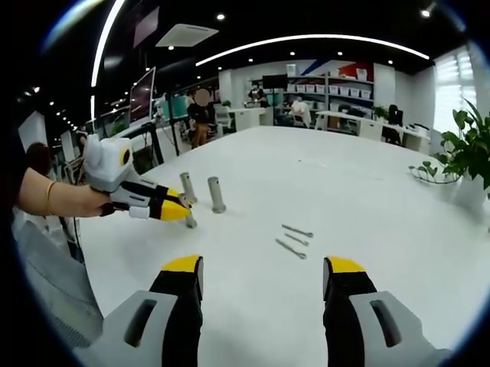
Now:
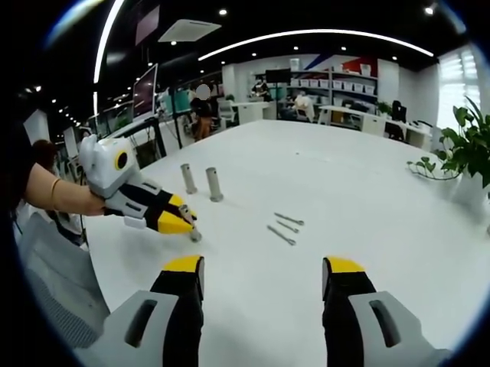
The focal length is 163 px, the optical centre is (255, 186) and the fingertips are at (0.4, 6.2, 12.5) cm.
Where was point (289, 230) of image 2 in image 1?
[299, 243]
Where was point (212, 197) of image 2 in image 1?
[214, 208]
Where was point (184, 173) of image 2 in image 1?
[183, 183]
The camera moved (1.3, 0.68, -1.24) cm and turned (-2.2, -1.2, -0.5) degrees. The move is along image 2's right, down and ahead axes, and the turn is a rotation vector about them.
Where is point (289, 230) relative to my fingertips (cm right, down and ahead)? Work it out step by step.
Match in image 1: (299, 243)
Lens distortion: too large to triangulate
Depth by eye ≈ 23.3 cm
Right of the camera ≈ 5.1 cm
Down from the camera ≈ 6.6 cm
Offset = (right, down, depth) - fingertips = (5.1, 6.6, 23.3) - (0.4, 6.2, 12.5) = (4.7, 0.4, 10.8) cm
Between the fingers? no
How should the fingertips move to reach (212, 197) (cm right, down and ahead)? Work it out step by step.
Match in image 1: (214, 208)
Lens distortion: small
Corrected for the turn = (214, 208) rotated by (2.2, 1.2, 0.5) degrees = (218, 201)
Parallax in x = 218 - 212 = 6 px, too small to triangulate
Depth by eye ≈ 30.7 cm
Right of the camera = (x - centre x) * depth / focal length = (212 - 255) * 30.7 / 163 = -8.1 cm
Down from the camera = (y - centre y) * depth / focal length = (197 - 186) * 30.7 / 163 = 2.1 cm
Offset = (right, down, depth) - fingertips = (-8.1, 2.1, 30.7) - (0.4, 6.2, 12.5) = (-8.5, -4.1, 18.2) cm
Between the fingers? no
